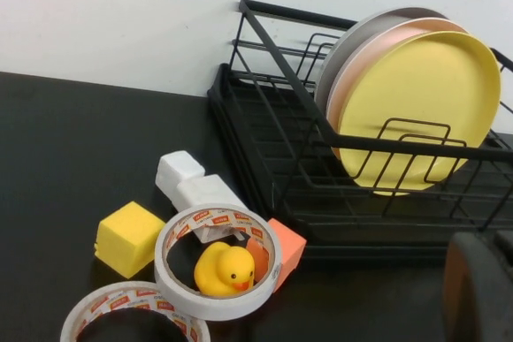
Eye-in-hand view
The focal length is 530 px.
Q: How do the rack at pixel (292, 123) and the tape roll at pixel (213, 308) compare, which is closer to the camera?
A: tape roll
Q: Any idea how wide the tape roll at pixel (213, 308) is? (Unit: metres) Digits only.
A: 0.089
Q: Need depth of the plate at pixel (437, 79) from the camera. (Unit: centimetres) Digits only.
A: 59.5
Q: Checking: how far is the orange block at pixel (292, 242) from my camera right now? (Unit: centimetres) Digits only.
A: 43.5
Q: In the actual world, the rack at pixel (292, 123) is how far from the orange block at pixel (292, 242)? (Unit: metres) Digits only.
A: 0.262
